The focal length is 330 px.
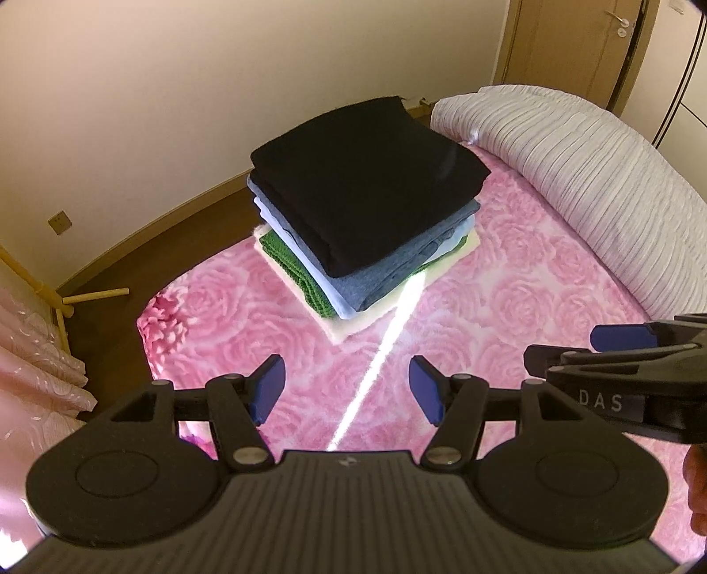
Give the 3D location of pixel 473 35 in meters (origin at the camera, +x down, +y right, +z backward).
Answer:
(-1.391, 0.708, -1.360)

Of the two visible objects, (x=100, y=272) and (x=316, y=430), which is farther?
(x=100, y=272)

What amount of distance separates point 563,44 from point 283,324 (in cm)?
189.6

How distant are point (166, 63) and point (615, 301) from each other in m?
1.374

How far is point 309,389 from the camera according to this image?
16.64 inches

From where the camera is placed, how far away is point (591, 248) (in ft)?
1.800

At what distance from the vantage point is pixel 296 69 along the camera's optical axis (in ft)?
3.567

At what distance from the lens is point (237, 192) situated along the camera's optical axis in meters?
1.372

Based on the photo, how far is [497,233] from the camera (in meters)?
0.556

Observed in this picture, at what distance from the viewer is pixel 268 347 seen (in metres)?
0.454

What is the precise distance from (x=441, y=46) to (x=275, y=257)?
5.243 ft

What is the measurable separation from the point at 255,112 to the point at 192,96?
28.2 centimetres

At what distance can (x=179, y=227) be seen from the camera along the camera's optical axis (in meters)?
1.280

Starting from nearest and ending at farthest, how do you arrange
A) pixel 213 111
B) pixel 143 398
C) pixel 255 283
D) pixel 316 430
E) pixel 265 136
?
pixel 143 398
pixel 316 430
pixel 255 283
pixel 213 111
pixel 265 136

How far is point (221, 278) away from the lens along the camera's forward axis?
507 mm

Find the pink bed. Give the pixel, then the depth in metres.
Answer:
(508, 309), 0.480 metres

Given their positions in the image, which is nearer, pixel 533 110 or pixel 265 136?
pixel 533 110

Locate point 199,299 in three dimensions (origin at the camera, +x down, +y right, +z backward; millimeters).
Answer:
(27, -239, -489)
